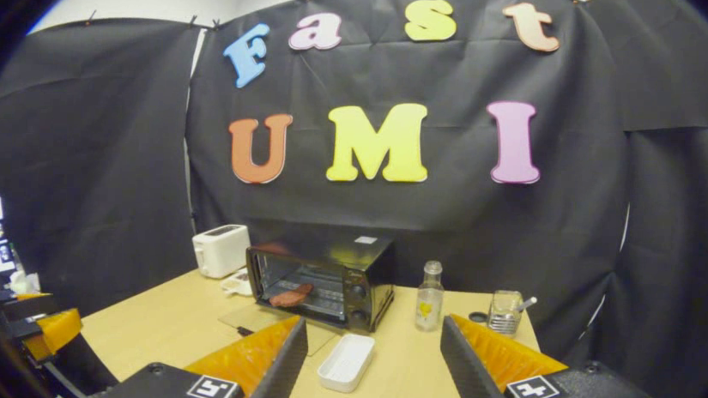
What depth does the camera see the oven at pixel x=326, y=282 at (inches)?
~28.8 in
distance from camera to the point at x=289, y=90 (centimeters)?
~94.8 cm
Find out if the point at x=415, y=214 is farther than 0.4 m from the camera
yep
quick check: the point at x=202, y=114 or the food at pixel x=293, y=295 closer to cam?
the food at pixel x=293, y=295
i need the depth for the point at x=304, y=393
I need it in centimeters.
~35.3 cm
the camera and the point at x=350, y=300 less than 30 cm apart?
nope
